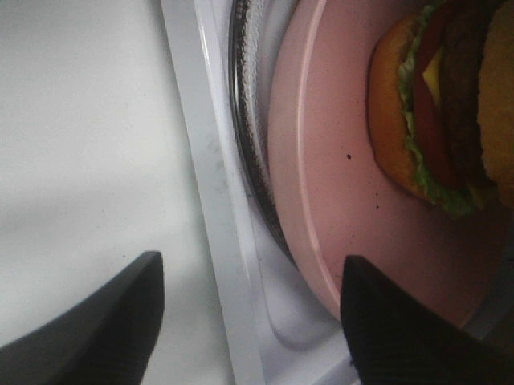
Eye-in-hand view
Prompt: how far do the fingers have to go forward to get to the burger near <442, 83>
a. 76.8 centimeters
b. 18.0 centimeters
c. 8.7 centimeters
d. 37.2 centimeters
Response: c.

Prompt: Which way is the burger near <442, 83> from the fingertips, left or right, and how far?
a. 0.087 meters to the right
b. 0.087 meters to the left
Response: a.

